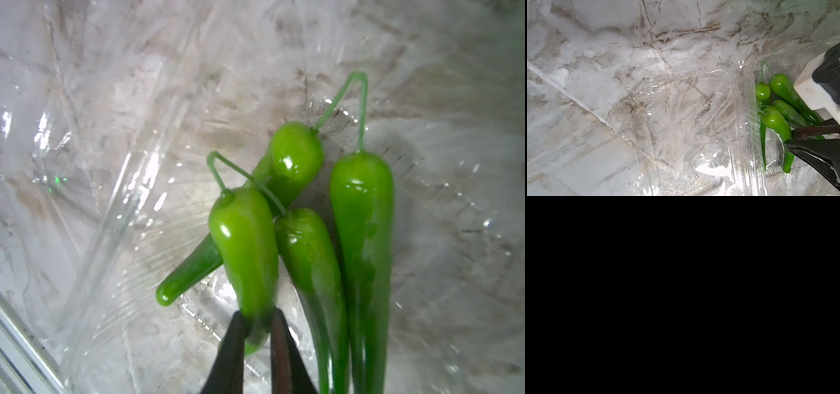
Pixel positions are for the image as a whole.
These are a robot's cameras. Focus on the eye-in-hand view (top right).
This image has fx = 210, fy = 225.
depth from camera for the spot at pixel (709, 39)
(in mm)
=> 256 millimetres
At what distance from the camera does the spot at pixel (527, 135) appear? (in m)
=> 0.241 metres
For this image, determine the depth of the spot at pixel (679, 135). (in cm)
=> 25.7 centimetres
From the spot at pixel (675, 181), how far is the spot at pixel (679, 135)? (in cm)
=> 5.5 centimetres
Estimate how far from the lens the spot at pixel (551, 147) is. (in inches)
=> 9.6 inches
